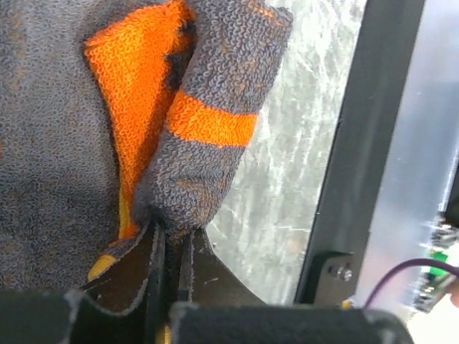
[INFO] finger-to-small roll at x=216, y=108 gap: 0.053m
